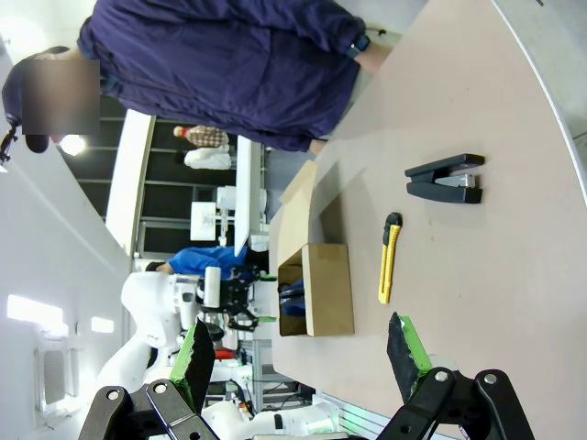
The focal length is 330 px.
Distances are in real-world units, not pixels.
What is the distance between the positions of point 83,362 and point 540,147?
13.668ft

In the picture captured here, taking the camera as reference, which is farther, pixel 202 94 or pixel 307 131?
pixel 307 131

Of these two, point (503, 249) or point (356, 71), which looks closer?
point (503, 249)

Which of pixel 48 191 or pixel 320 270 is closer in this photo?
pixel 320 270

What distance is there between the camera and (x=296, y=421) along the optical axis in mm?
948

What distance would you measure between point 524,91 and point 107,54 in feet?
2.618

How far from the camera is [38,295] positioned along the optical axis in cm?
225.7

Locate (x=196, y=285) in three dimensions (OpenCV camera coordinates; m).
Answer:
(-0.196, 0.115, 0.652)

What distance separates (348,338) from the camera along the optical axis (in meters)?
0.653

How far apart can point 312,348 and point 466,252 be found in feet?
1.927

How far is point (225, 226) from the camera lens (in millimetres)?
5304

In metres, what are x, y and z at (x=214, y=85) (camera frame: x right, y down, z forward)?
(-0.178, -0.320, 0.687)

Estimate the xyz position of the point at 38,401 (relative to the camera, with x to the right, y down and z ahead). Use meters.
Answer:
(-2.095, 1.419, 1.879)

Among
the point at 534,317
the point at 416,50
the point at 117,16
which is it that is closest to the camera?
the point at 534,317

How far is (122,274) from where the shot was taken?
205.31 inches

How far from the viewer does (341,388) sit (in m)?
0.658

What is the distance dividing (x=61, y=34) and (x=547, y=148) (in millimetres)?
4716

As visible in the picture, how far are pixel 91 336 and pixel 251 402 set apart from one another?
2.498 m

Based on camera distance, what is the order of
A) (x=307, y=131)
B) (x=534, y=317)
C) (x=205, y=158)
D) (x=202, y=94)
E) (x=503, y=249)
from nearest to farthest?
(x=534, y=317), (x=503, y=249), (x=202, y=94), (x=307, y=131), (x=205, y=158)

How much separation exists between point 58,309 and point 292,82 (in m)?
3.179

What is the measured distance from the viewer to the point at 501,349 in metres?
0.292

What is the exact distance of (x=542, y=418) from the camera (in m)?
0.218

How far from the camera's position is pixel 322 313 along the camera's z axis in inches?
24.28
